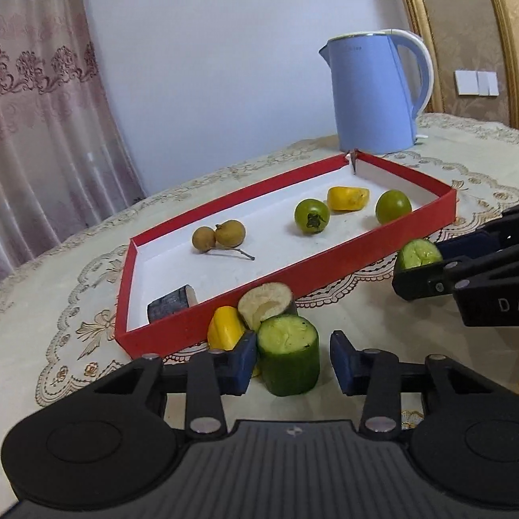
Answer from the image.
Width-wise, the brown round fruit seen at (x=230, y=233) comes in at 32 mm.
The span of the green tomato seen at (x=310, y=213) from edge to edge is 33 mm.
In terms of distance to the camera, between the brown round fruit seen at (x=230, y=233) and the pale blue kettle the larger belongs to the pale blue kettle.
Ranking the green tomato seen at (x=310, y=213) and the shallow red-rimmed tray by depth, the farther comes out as the shallow red-rimmed tray.
